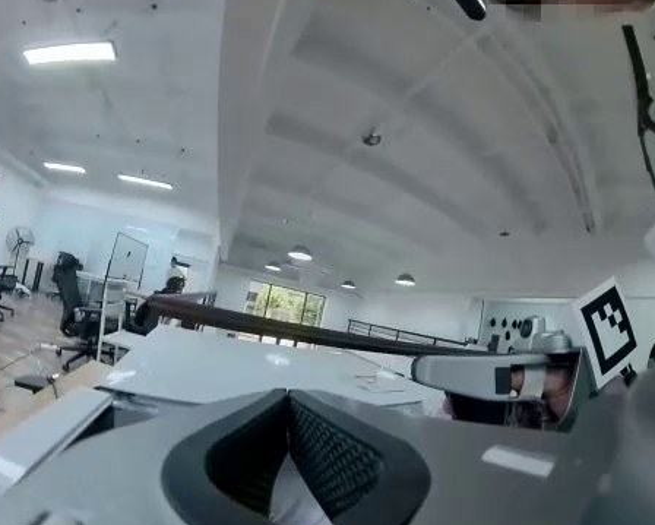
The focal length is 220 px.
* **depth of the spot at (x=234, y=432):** 59 mm
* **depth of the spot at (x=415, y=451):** 53 mm
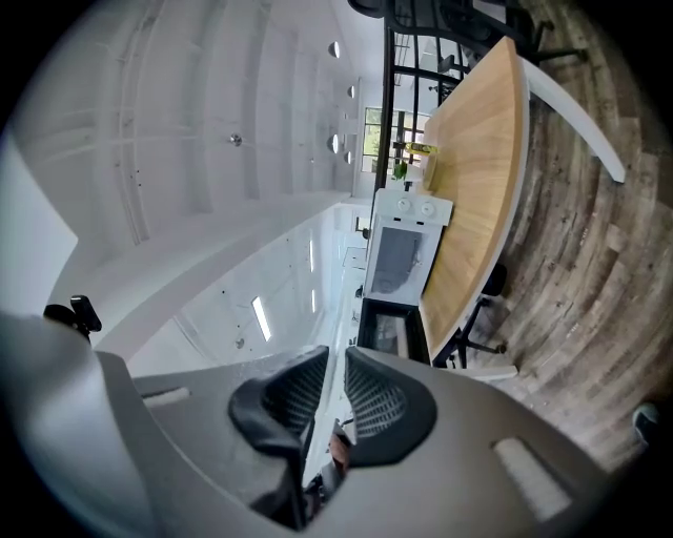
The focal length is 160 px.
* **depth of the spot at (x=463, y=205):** 370 mm
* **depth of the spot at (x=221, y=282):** 2732 mm
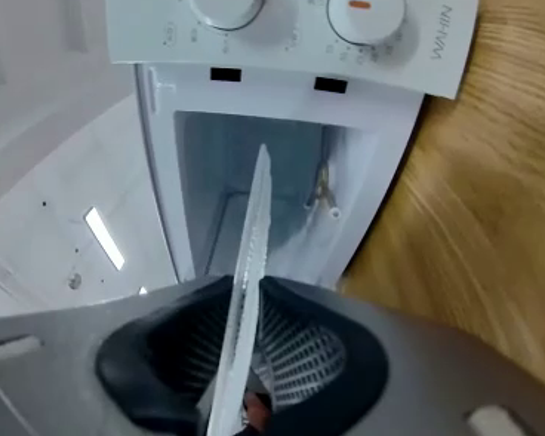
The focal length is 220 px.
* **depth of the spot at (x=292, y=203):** 530 mm
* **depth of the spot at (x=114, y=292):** 3599 mm
